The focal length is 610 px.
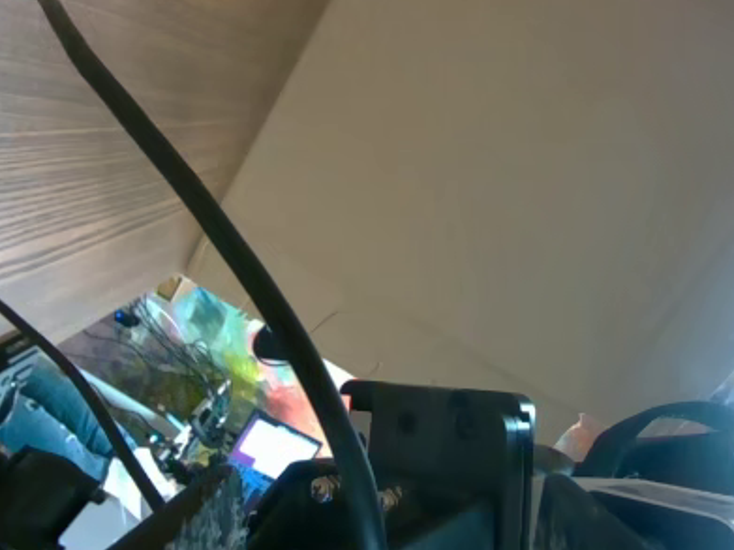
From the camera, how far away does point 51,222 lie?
20.29 inches

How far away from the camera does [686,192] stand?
0.806 meters

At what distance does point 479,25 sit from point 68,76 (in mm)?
544

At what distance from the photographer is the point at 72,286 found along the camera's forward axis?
0.624m

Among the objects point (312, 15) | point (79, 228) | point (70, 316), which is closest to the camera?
point (79, 228)

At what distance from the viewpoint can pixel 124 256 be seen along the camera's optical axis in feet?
2.315

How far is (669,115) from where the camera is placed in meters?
0.782

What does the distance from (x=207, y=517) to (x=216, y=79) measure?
24.61 inches

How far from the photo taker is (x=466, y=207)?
859mm

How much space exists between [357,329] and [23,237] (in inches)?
20.67

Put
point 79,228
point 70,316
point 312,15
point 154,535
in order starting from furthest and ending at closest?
1. point 312,15
2. point 70,316
3. point 79,228
4. point 154,535

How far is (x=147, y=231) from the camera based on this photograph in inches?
28.43

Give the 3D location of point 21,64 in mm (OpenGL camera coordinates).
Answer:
(-206, 126, -374)

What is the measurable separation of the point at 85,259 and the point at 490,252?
523 mm

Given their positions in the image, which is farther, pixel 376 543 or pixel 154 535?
pixel 376 543

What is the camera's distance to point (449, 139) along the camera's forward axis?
0.837m

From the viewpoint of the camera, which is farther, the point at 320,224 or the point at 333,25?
the point at 320,224

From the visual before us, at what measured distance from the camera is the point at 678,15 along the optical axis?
2.453 ft

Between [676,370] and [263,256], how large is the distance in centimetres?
63.9

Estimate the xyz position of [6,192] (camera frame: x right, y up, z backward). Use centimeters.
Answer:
(-25.0, 5.7, -43.4)

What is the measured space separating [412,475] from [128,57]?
420 millimetres

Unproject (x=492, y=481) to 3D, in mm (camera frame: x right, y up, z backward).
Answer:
(32, -52, -152)

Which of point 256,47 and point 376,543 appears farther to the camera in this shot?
point 256,47
